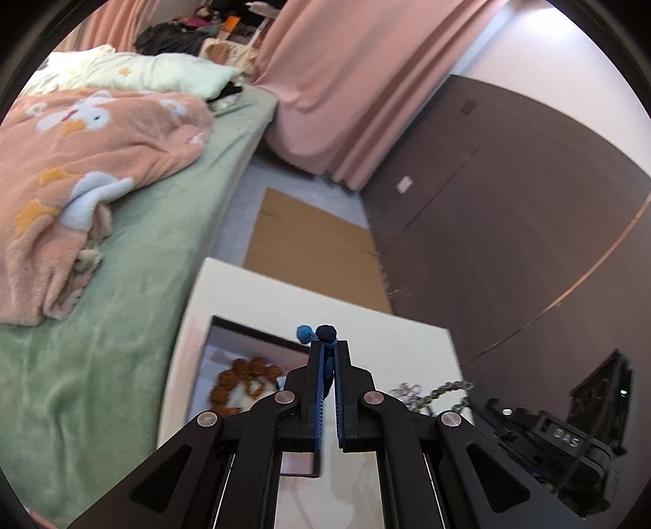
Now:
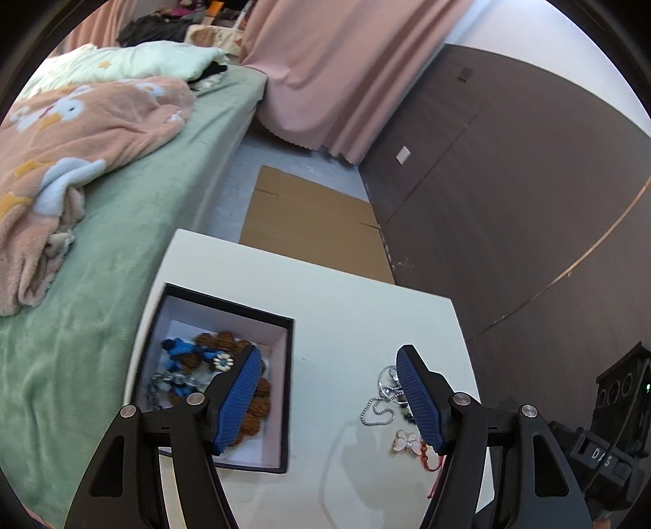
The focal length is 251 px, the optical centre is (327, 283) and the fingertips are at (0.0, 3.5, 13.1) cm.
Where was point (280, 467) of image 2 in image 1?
[313, 472]
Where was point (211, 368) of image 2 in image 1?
[247, 390]
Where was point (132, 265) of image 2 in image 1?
[164, 290]
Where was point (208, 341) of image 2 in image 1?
[243, 366]
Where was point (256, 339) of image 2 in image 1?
[283, 364]
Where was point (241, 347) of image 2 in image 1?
[271, 371]
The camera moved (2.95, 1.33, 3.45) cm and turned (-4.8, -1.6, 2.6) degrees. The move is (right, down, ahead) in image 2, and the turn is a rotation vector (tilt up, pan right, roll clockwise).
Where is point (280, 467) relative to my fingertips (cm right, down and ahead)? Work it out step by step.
In image 1: (313, 472)
Lens distortion: too large to triangulate
Depth ~ 12.2 cm
Right of the camera ~ -2.8 cm
Down from the camera ~ 11.3 cm
Offset = (right, down, depth) - fingertips = (-2.8, 11.3, 12.2) - (0.0, 3.5, 13.1) = (-2.8, 7.8, -0.9) cm
Between the fingers? no
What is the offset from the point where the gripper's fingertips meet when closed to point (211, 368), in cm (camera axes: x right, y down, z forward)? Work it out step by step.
In image 1: (247, 390)
Lens distortion: too large to triangulate
Depth ~ 17.2 cm
Right of the camera ~ -9.0 cm
Down from the camera ~ 6.6 cm
Offset = (right, down, depth) - fingertips = (-9.0, 6.6, 17.2) - (0.0, 3.5, 13.1) = (-9.0, 3.1, 4.1) cm
Between the fingers? no
